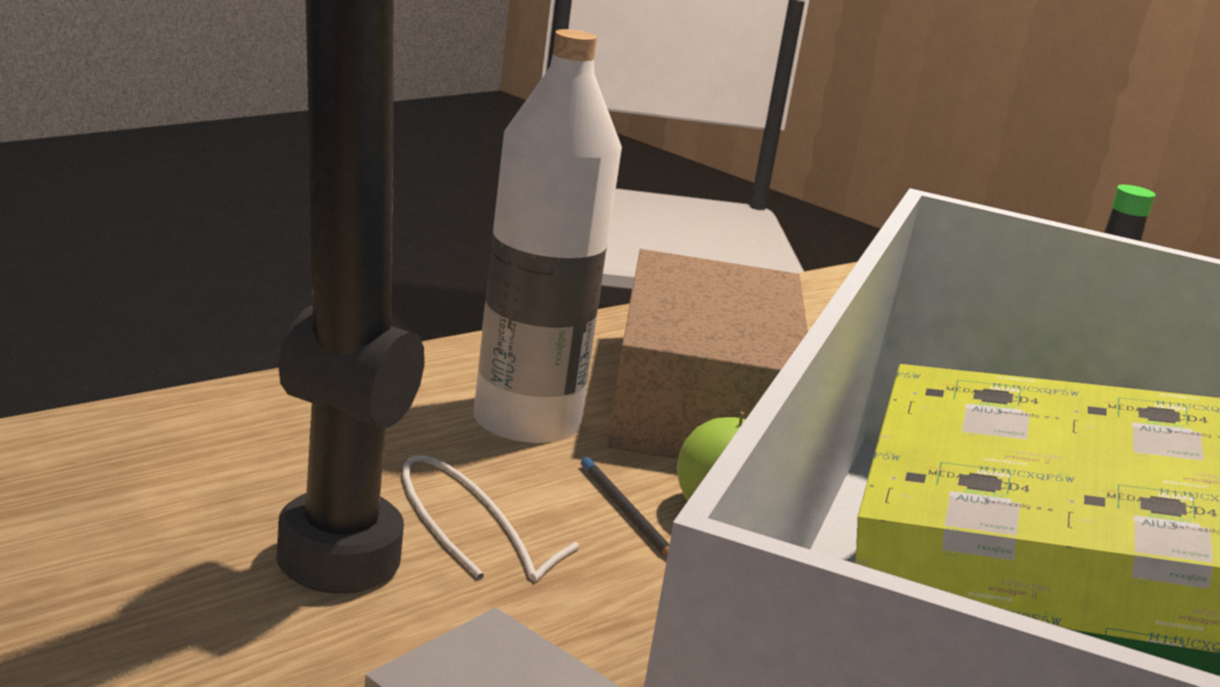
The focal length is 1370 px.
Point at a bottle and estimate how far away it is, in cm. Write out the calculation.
Pixel: (548, 252)
Opposite edges: (528, 441), (574, 30)
Size in pixels = sqrt((574 - 528)**2 + (441 - 30)**2) = 414 px
Physical size ~ 31.6 cm
Depth = focal length * physical size / size in pixels = 1370 * 31.6 / 414 = 104.6 cm
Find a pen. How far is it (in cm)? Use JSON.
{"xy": [626, 506], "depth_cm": 98.8}
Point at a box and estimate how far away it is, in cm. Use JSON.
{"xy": [700, 346], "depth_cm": 106.7}
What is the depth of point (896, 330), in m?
1.11
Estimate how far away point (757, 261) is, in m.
2.13
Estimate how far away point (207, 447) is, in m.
1.00
